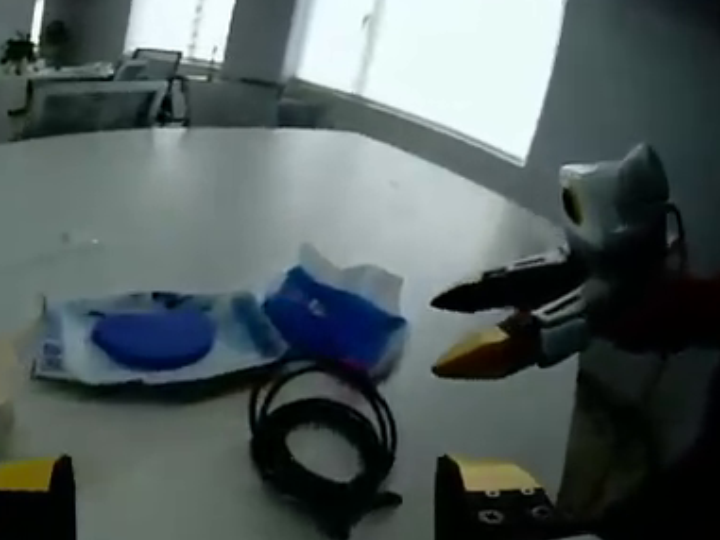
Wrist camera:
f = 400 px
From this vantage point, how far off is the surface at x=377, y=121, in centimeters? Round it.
It's about 249 cm away.
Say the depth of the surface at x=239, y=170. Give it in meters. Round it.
It's roughly 0.77 m from the lens.
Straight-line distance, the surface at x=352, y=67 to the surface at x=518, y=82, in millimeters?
approx 1171 mm
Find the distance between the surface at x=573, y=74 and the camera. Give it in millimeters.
1749 mm.
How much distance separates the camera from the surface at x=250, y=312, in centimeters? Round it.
Its depth is about 38 cm.
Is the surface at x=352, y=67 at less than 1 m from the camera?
nope
